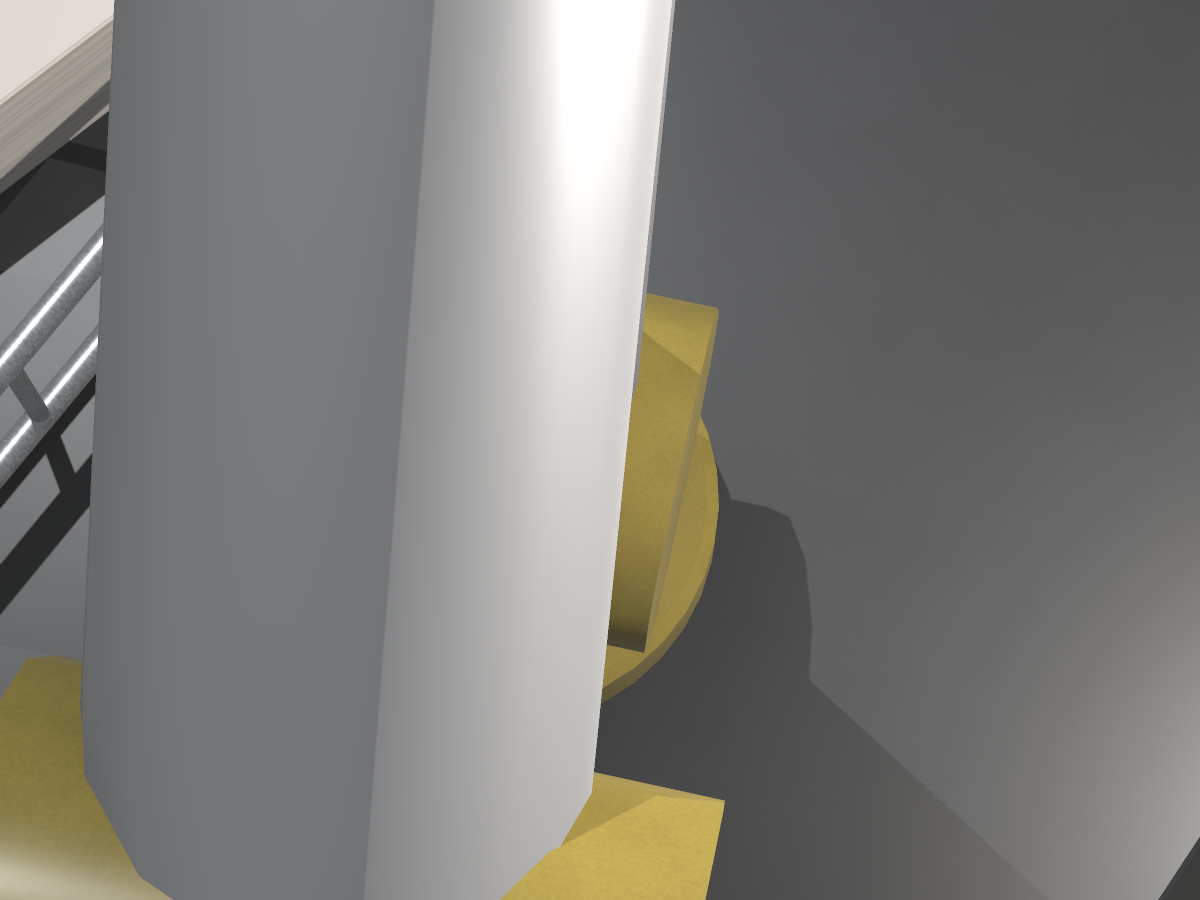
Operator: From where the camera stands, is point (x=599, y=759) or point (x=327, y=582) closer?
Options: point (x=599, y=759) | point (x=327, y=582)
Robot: point (x=327, y=582)
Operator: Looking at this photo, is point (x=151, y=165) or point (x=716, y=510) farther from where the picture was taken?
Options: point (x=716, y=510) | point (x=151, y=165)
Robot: point (x=716, y=510)
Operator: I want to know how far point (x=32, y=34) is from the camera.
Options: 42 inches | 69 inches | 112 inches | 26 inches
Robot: 42 inches
